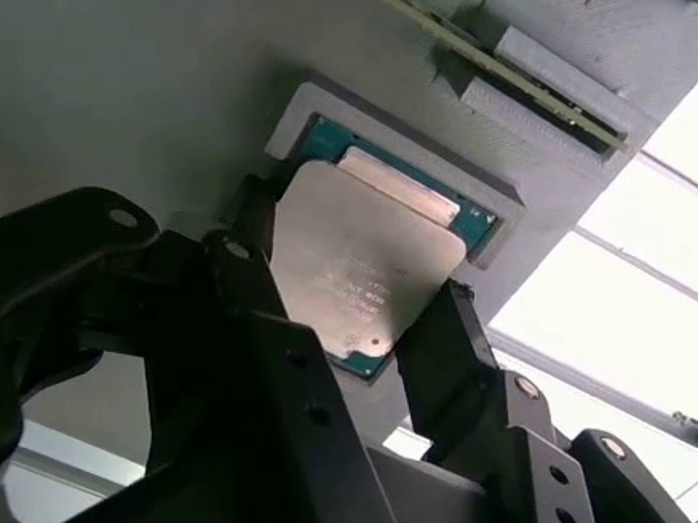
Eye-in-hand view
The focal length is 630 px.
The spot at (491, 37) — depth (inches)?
5.1 inches.

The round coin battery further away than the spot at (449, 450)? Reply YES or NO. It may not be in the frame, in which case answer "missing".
missing

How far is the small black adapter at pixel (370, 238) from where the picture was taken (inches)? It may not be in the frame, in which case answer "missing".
missing

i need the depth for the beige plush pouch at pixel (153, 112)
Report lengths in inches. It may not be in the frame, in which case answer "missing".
missing

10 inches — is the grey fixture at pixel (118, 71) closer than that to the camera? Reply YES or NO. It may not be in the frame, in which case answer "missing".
YES.

